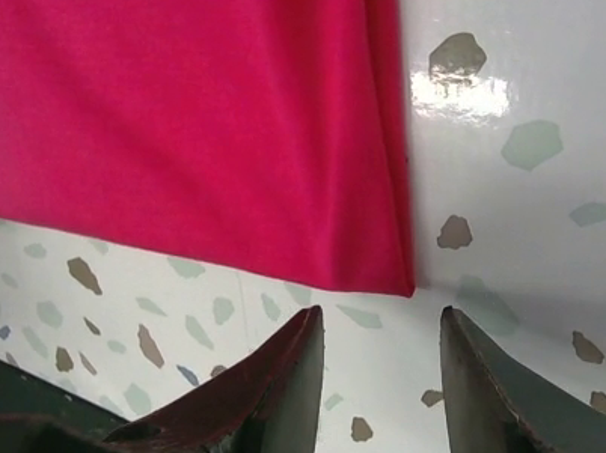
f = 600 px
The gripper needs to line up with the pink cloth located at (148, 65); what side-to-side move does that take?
left by 6.4 cm
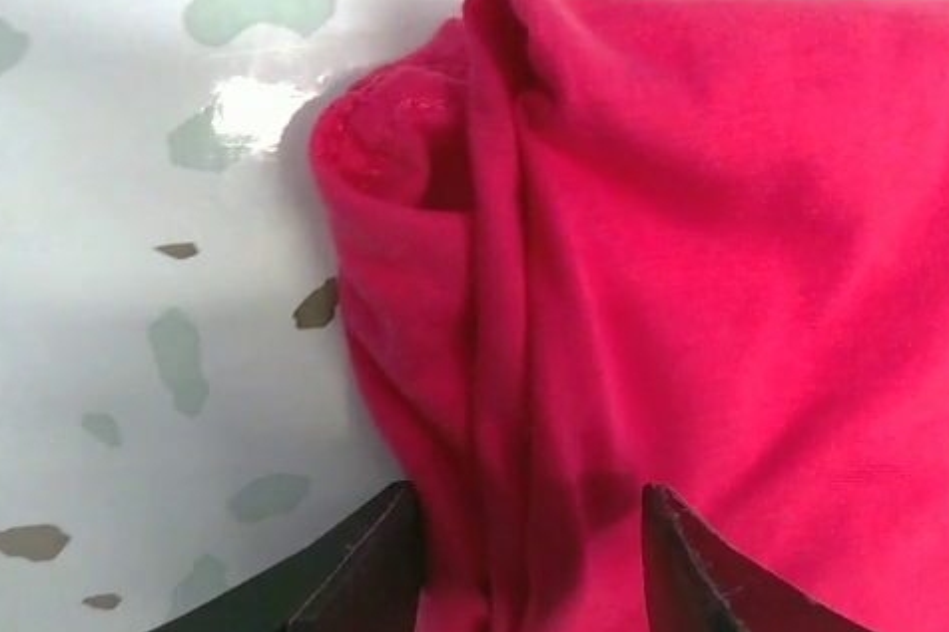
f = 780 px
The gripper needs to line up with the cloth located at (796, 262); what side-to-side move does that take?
right by 5.0 cm
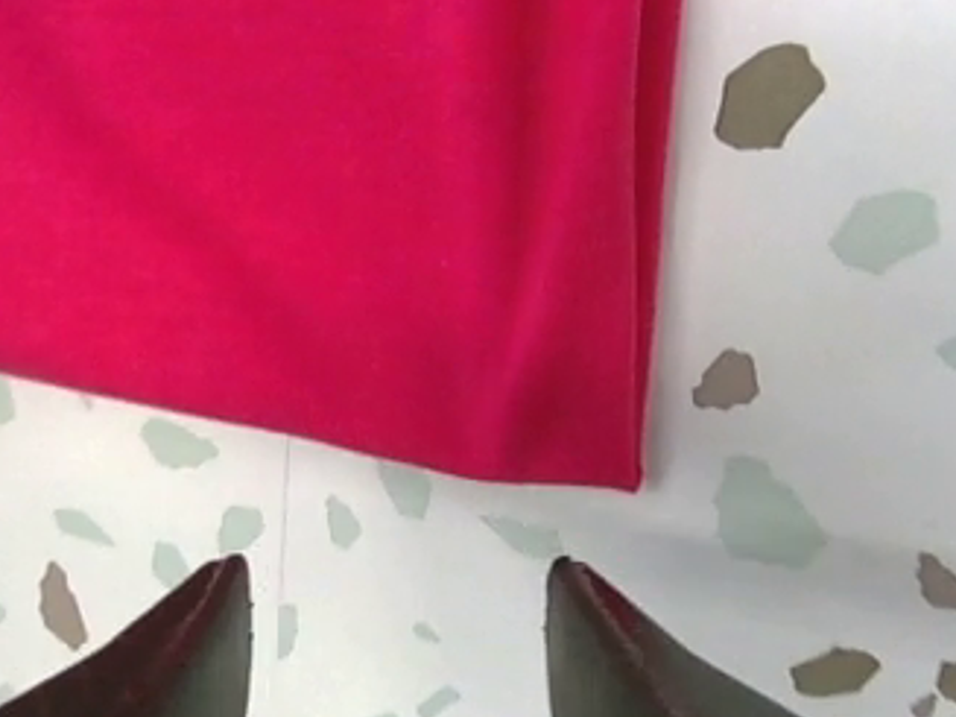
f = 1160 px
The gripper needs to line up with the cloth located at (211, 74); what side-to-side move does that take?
left by 3.0 cm
